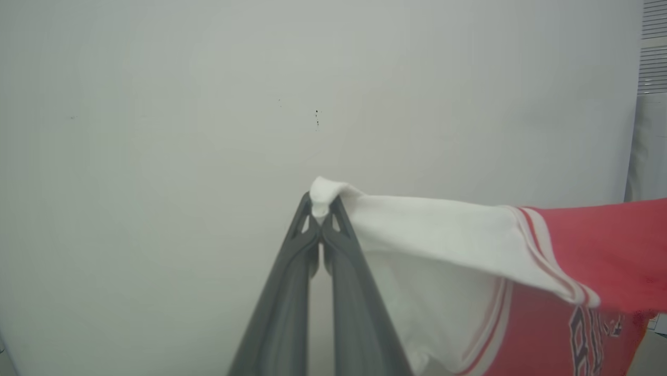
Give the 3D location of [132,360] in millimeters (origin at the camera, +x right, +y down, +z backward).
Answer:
(-471, 405, -584)

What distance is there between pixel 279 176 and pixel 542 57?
82.7 cm

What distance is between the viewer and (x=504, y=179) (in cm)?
74.8

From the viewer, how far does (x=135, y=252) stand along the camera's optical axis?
551 millimetres

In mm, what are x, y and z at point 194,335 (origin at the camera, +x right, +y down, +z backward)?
(-329, 351, -607)

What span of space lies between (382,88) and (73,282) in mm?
822

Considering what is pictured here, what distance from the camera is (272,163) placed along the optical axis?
591 mm

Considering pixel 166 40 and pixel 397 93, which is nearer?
pixel 166 40

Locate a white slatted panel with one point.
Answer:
(655, 45)

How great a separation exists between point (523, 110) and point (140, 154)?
99.2 centimetres

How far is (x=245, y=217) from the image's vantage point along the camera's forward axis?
0.59 meters

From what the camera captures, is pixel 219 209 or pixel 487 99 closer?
pixel 219 209

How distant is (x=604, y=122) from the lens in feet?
2.67

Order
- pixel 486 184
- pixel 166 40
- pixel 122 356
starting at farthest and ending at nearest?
pixel 486 184
pixel 122 356
pixel 166 40

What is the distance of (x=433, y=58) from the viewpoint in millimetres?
644

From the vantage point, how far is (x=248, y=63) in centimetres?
54.8

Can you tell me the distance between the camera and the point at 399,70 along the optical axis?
62.7 cm

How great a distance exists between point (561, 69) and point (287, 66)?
81.5cm
